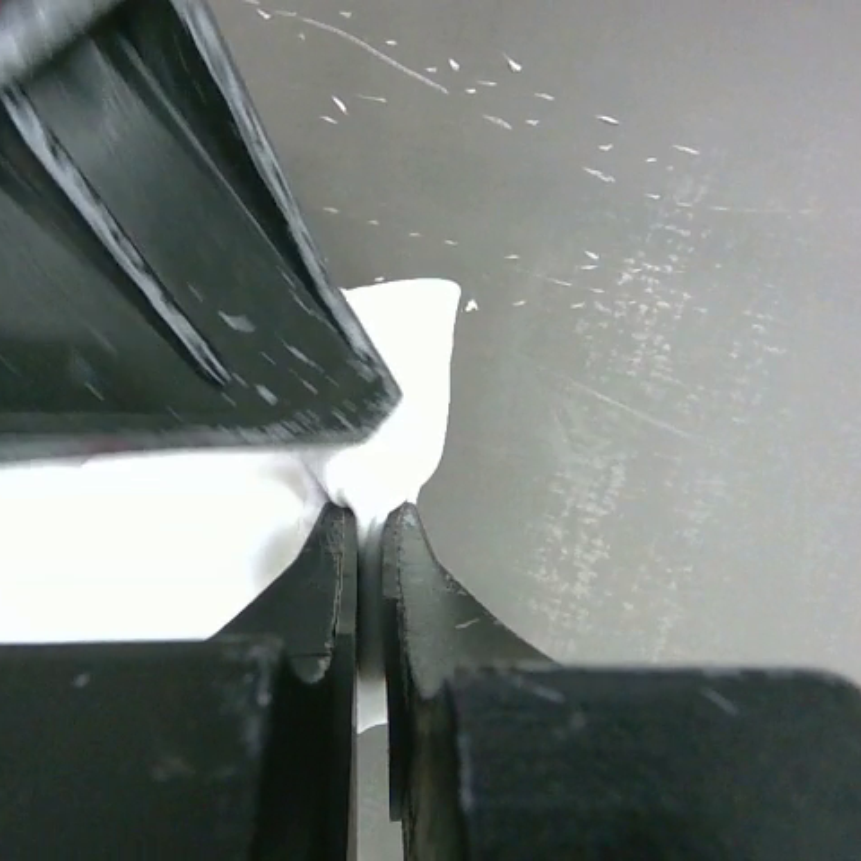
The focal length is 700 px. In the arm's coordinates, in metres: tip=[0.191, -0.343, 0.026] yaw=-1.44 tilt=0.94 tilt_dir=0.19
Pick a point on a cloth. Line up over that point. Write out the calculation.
Cloth: at (76, 539)
Where the gripper would land: (379, 518)
Error right in the picture ≈ -0.070 m
Error up in the picture ≈ -0.006 m
Picture right, in the arm's axes = (cos(yaw), sin(yaw)) = (cos(-1.44), sin(-1.44)) = (0.130, -0.991)
Picture up, in the arm's axes = (-sin(yaw), cos(yaw)) = (0.991, 0.130)
Move = error right · picture right + error up · picture up = -0.070 · (0.130, -0.991) + (-0.006) · (0.991, 0.130) = (-0.015, 0.069) m
Target = tip + move = (0.191, -0.343) + (-0.015, 0.069) = (0.176, -0.274) m
Length of the move = √((-0.015)² + 0.069²) = 0.071 m
Lined up already (within 0.02 m)? 0.071 ≥ 0.02, so no
